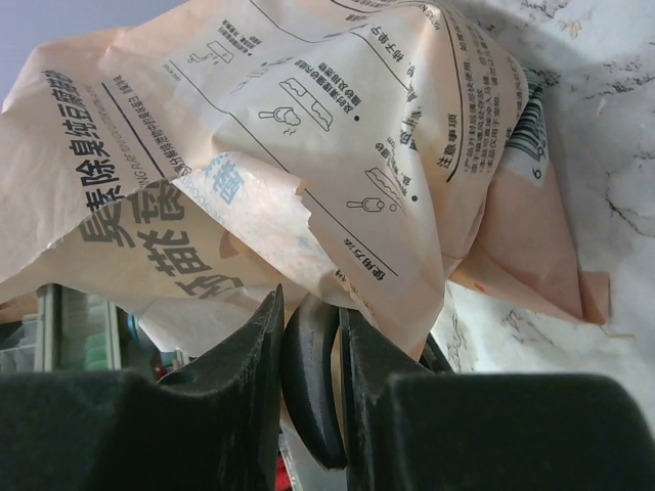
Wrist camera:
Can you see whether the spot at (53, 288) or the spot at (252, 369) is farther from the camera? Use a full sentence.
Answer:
Comparing how far the spot at (53, 288) and the spot at (252, 369) are from the camera, the farther is the spot at (53, 288).
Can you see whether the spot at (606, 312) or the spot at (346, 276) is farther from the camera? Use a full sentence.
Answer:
Comparing how far the spot at (606, 312) and the spot at (346, 276) are from the camera, the farther is the spot at (606, 312).
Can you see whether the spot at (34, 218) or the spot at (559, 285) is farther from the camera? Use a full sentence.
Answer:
Comparing how far the spot at (34, 218) and the spot at (559, 285) are from the camera, the farther is the spot at (559, 285).
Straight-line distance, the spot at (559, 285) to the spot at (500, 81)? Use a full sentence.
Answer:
The vector from the spot at (559, 285) to the spot at (500, 81) has a length of 8.5 cm.
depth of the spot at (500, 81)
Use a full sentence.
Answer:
The spot at (500, 81) lies at roughly 14.4 cm from the camera.
